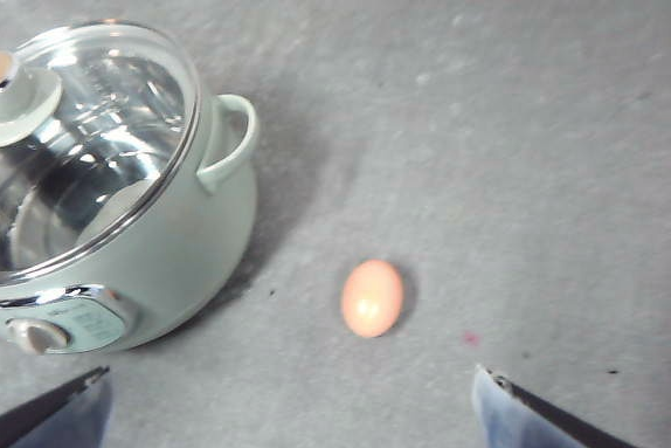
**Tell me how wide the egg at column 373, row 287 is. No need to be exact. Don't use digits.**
forty-three millimetres

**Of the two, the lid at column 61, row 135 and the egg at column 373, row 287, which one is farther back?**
the lid

